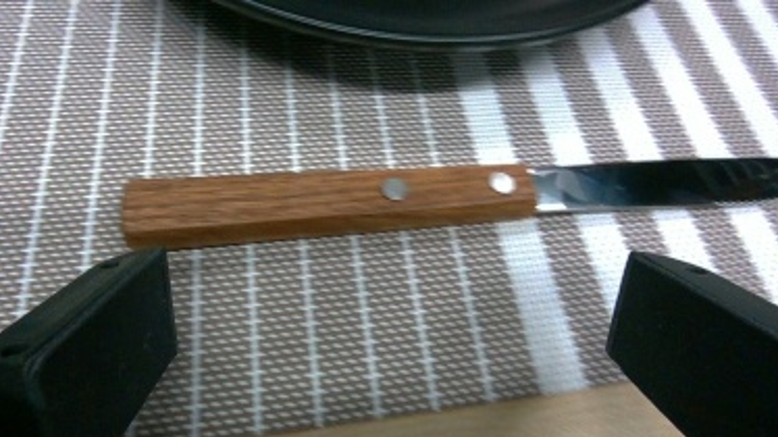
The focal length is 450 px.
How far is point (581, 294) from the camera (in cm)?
11.2
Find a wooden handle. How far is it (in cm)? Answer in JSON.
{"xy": [194, 213], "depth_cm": 10.1}
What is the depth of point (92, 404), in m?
0.06
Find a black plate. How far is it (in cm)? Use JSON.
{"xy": [452, 26], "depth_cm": 11.8}
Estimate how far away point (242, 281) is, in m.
0.11
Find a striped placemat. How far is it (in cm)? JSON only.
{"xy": [75, 96], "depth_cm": 12.5}
